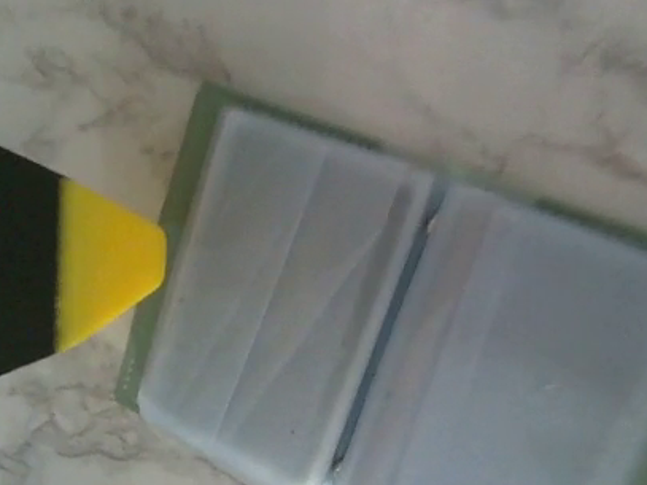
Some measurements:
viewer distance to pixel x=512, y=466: 14 cm
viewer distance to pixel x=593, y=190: 15 cm
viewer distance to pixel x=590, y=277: 14 cm
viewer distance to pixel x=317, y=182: 16 cm
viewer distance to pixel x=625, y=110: 14 cm
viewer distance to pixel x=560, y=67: 15 cm
